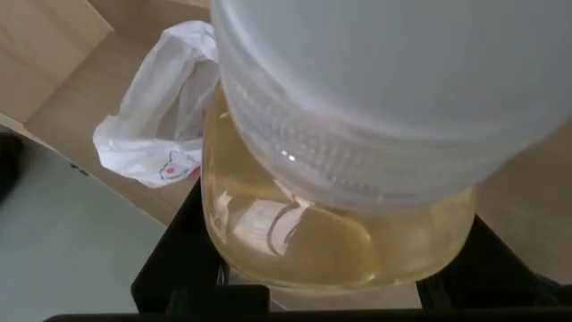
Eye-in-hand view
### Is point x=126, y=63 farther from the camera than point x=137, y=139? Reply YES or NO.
YES.

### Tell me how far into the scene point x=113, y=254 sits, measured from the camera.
131.0cm.

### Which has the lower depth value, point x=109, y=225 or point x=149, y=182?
Point x=149, y=182.

